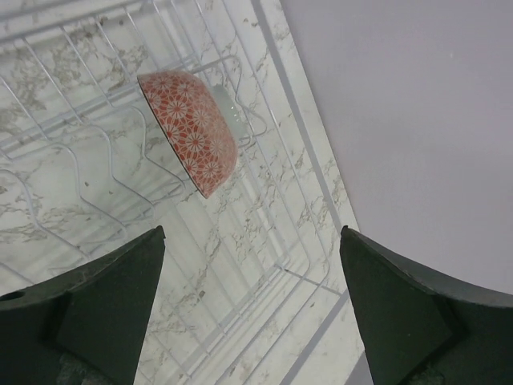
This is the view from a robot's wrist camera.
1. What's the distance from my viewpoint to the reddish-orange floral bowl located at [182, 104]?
22.2 centimeters
